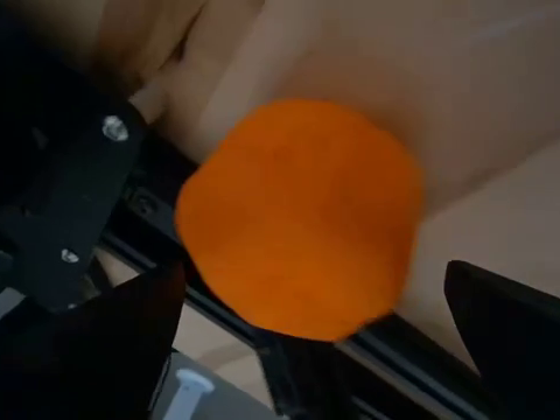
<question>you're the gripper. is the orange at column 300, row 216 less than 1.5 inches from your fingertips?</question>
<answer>yes</answer>
